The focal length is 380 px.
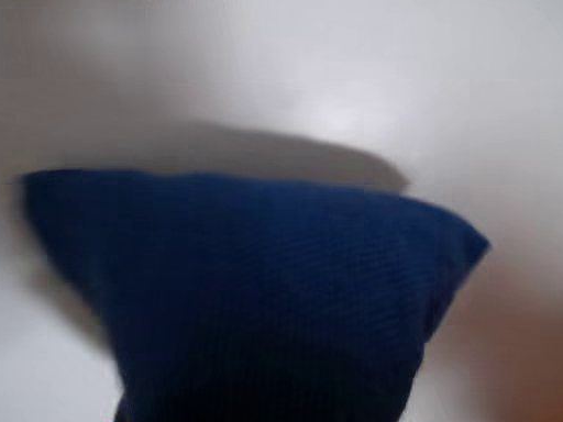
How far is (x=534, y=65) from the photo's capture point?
0.123 m

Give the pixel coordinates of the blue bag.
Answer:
(258, 311)

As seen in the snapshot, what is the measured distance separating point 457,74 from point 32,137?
131 mm

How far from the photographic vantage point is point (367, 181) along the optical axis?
0.432 ft

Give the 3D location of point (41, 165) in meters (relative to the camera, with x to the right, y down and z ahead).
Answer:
(-0.076, -0.014, 0.116)

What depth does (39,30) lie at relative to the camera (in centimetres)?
9.9

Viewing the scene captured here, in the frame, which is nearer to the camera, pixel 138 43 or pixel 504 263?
pixel 138 43

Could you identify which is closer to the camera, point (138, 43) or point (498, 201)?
point (138, 43)

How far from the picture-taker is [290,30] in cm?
10.9

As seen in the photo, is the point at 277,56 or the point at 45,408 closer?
the point at 277,56

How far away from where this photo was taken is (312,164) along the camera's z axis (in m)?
0.127

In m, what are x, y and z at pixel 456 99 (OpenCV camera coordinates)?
(0.055, -0.035, 0.124)

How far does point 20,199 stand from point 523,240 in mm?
173

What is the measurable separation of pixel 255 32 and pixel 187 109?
0.097 ft

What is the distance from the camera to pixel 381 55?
0.115 metres

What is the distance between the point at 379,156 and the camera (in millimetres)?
129

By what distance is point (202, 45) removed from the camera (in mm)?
107

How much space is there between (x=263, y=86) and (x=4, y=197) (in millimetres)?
90
